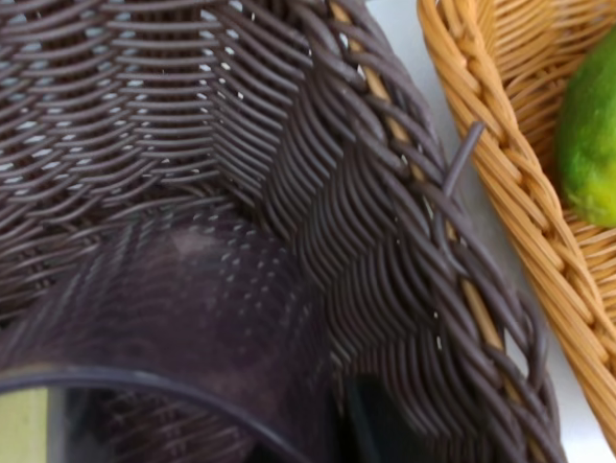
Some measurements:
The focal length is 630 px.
<question>Tell me the distance from the viewpoint to the spot at x=582, y=314. Report lengths in metres. Number only.</question>
<answer>0.172</answer>
<question>Estimate the distance between the camera and the spot at x=565, y=28. Report lengths in metres. Number only.</question>
<answer>0.259</answer>
<question>Depth reading at the spot at x=518, y=185, in metres? Number only.</question>
<answer>0.175</answer>
